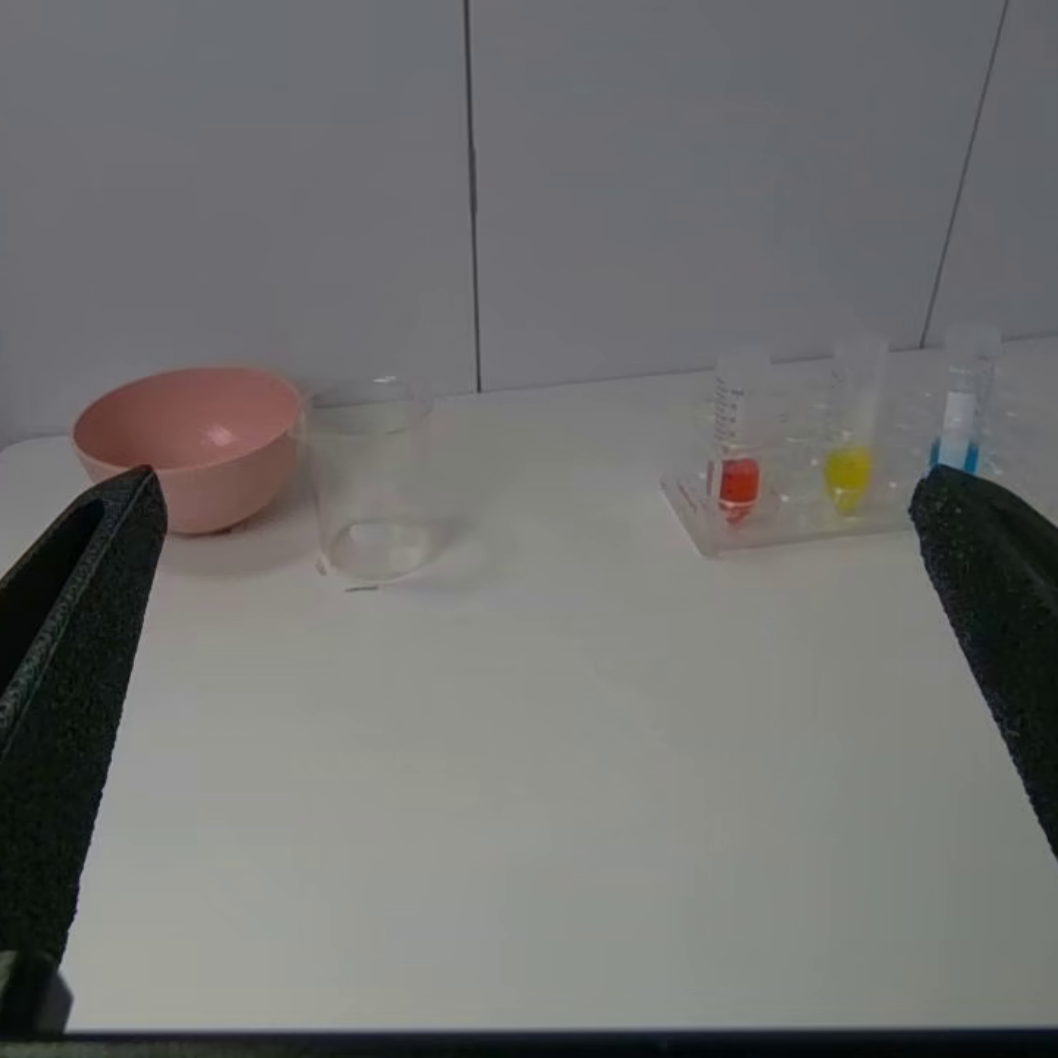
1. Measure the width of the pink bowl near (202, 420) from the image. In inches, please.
5.4 in
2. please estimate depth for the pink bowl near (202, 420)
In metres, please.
0.675 m
